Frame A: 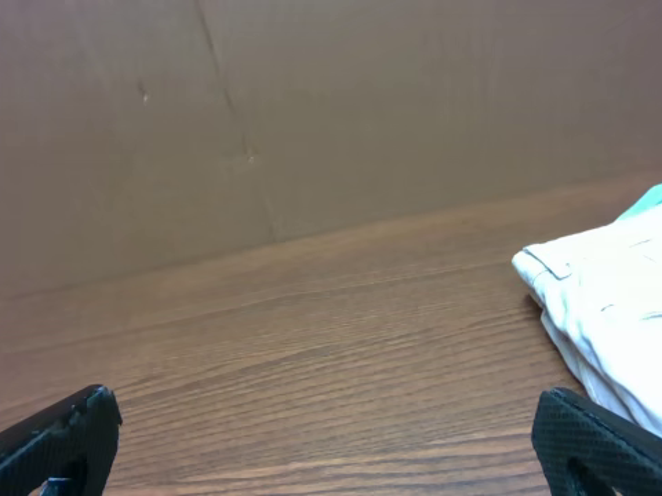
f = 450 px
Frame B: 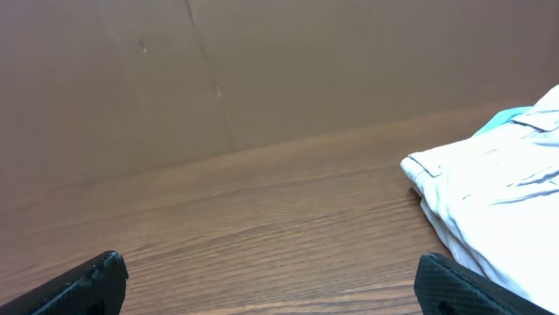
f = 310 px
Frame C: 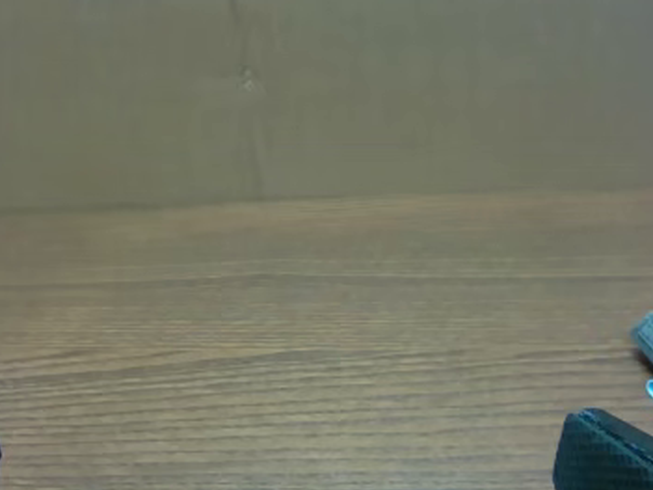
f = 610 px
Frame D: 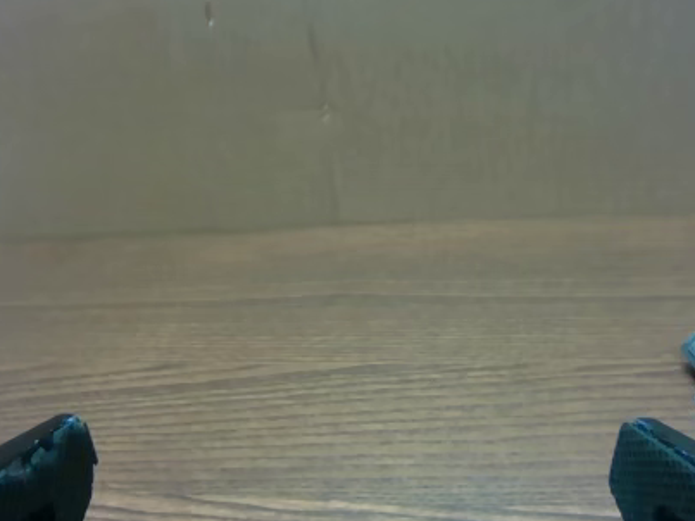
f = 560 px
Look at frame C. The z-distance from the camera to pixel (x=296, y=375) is 39 cm.
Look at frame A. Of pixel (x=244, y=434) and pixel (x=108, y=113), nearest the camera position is pixel (x=244, y=434).
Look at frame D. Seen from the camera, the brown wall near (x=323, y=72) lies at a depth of 56 cm.
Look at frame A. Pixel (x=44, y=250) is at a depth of 64 cm.
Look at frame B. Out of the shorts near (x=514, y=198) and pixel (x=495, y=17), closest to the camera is the shorts near (x=514, y=198).
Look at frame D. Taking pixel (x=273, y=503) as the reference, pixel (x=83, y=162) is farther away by 33 cm.
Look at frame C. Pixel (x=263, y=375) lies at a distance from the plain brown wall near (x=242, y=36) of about 32 cm.
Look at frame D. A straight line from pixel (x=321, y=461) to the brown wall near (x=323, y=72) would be 38 cm long.
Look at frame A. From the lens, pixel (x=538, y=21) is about 51 cm away.
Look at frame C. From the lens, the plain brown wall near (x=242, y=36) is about 55 cm away.
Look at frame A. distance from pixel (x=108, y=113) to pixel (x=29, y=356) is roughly 31 cm
